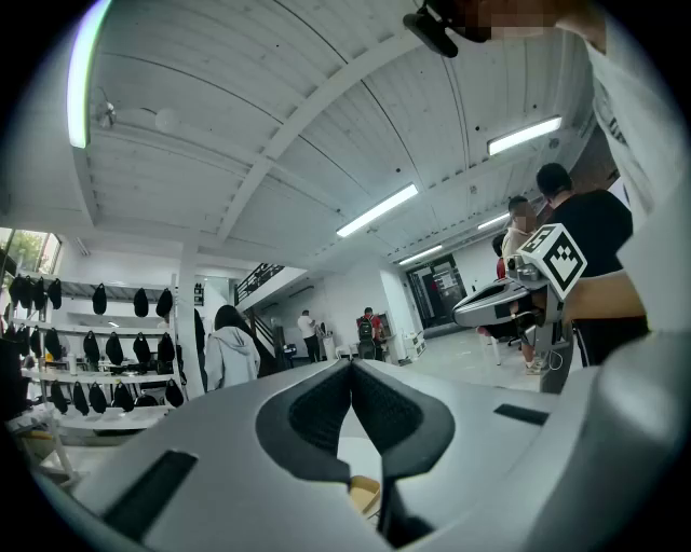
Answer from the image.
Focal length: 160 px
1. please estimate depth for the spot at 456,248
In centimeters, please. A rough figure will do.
478 cm
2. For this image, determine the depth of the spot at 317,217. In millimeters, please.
2505 mm
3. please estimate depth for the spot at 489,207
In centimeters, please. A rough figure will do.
309 cm
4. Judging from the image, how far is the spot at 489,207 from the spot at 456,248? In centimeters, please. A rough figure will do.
186 cm
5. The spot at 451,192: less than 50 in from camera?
No
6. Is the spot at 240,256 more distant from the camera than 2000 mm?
Yes
